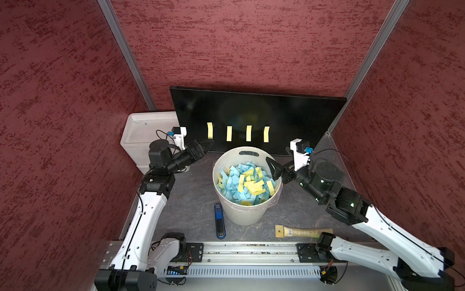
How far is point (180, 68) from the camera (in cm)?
93.8
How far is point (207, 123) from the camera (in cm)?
70.7
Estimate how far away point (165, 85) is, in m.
1.02
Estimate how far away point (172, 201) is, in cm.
89.9
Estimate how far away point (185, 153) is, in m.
0.62
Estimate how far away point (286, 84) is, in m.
1.00
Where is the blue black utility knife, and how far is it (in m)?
(219, 214), 0.830 m
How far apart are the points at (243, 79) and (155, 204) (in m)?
0.77
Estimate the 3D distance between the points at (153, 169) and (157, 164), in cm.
2.7
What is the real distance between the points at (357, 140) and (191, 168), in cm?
96.4
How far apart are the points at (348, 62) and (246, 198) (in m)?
0.87
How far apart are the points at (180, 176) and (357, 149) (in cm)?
101.2
